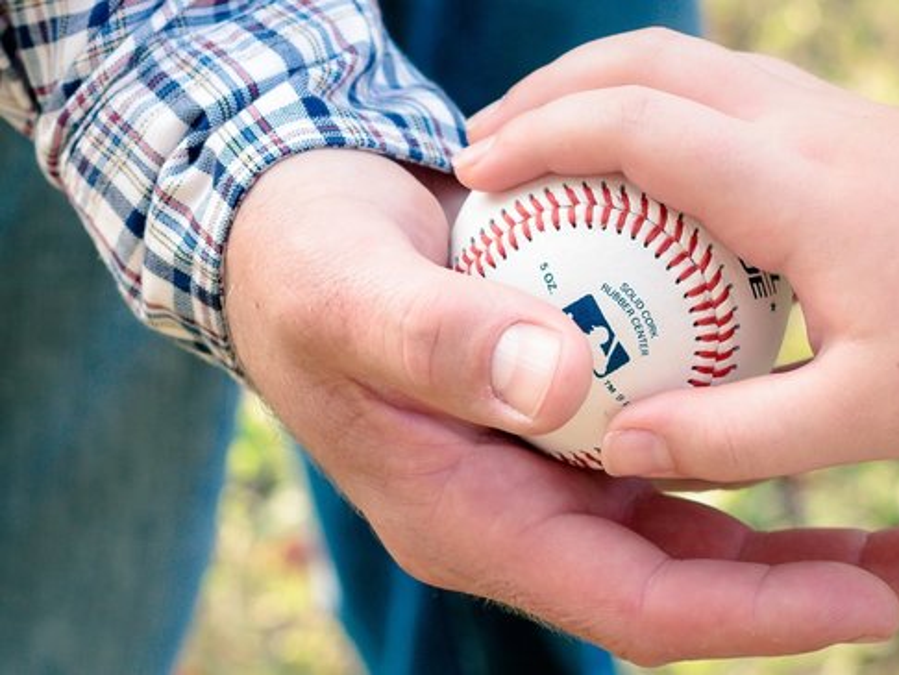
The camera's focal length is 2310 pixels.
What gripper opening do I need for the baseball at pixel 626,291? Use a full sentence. The width of the baseball at pixel 626,291 is 2.8 in.
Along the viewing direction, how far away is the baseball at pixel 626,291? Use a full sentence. The distance between the lens and the baseball at pixel 626,291 is 18.6 in.
